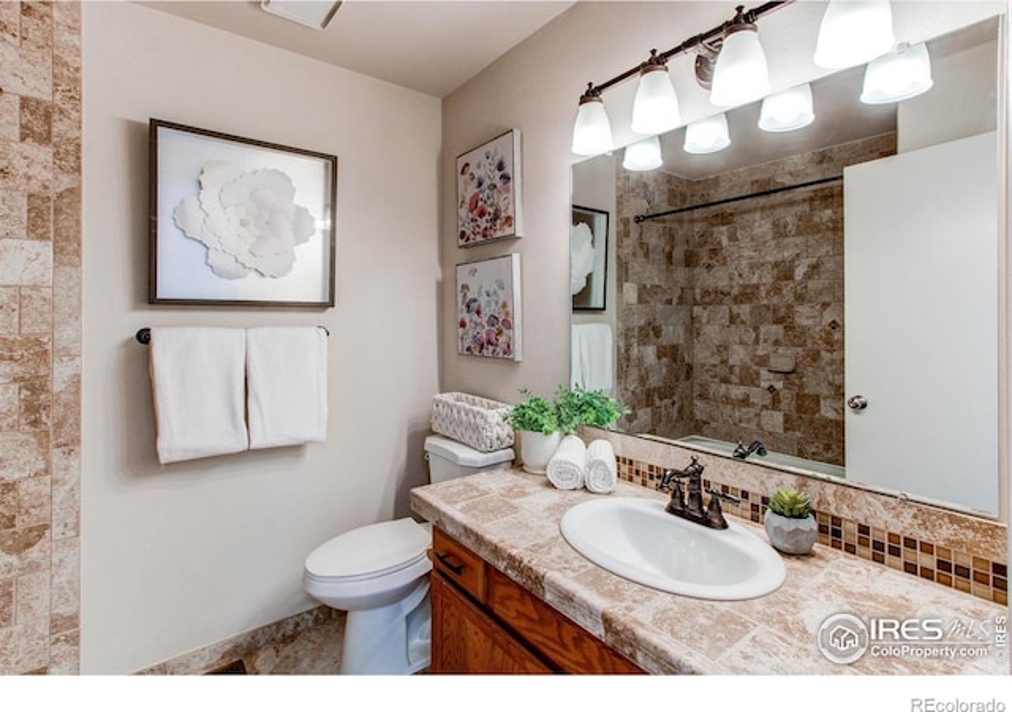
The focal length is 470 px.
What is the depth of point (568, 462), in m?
1.388
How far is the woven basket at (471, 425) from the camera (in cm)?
181.8
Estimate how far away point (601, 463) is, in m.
1.352
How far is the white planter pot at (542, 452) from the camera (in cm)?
151.6
